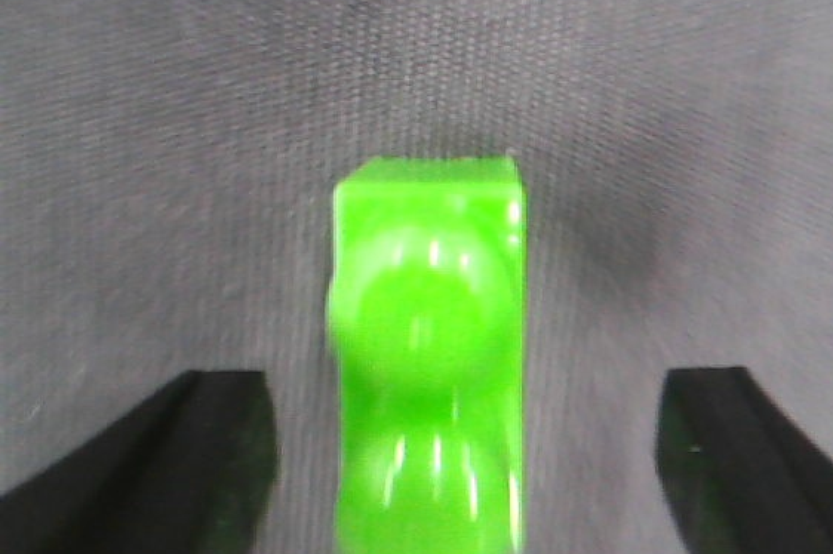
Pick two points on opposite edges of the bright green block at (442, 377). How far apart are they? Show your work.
Real span ≈ 3.0 cm
Endpoints: (342, 376), (521, 378)
Span in pixels = sqrt((521 - 342)^2 + (378 - 376)^2) = 179 px
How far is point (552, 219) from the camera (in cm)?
14.5
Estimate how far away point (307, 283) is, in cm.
15.0
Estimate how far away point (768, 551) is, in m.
0.072
